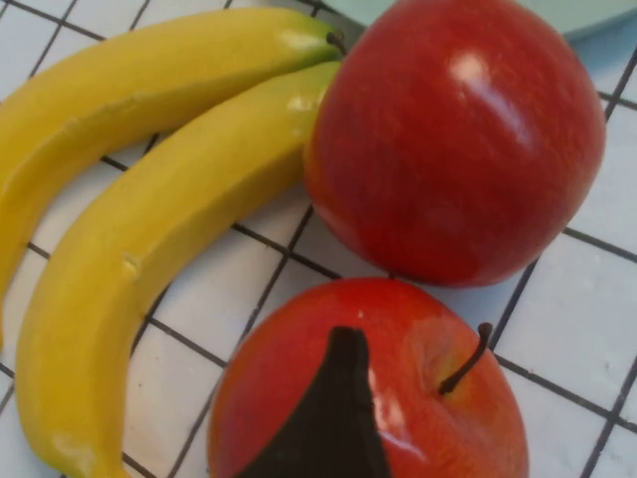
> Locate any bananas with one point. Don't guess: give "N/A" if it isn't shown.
(150, 209)
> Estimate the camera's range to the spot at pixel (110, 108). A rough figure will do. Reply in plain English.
I'd estimate 0.23 metres.
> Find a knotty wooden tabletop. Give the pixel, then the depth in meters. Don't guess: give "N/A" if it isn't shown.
N/A
